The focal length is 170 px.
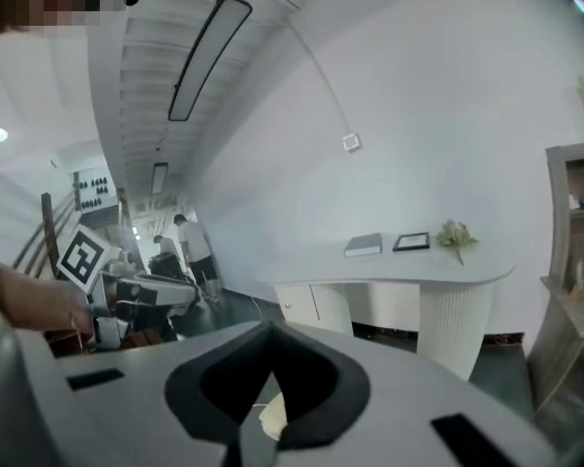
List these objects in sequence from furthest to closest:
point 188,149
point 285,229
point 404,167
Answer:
point 188,149 → point 285,229 → point 404,167

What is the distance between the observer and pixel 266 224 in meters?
1.659

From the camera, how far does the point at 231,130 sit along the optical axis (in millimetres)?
1649

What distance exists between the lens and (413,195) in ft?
2.709

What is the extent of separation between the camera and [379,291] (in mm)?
1100

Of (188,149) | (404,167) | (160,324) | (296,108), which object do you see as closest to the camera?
(160,324)

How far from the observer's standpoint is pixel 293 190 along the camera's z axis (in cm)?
134.6

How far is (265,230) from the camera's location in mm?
1696

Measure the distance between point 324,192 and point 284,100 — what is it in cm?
81.1

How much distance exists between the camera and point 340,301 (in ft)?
2.849

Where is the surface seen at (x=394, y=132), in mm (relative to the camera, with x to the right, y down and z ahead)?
(567, -543, 793)

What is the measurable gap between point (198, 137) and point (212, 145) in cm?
54.0

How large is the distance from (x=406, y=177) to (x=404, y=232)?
0.301 metres

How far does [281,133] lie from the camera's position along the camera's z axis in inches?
49.37

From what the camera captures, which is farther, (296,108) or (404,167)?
(296,108)

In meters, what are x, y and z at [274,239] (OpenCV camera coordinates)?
(-0.174, 0.055, 1.639)

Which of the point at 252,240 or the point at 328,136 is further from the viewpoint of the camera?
the point at 252,240

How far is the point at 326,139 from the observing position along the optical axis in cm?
105.0

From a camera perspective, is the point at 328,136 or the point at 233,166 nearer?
the point at 328,136

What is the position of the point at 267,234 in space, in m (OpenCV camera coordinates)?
(-0.248, 0.011, 1.694)

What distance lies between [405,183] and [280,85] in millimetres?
1177

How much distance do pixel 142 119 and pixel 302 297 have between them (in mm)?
2645

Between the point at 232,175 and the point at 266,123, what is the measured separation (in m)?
0.751
